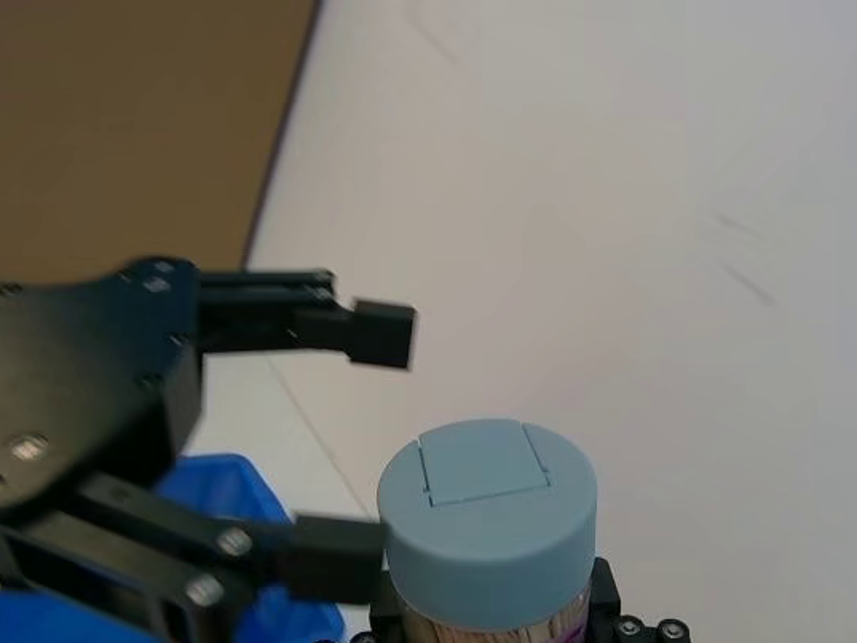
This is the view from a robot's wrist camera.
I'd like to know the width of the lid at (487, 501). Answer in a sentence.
A grasp on the lid at (487, 501) requires a jaw opening of about 41 millimetres.
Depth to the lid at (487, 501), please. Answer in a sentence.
Relative to the camera, the lid at (487, 501) sits at a depth of 125 millimetres.
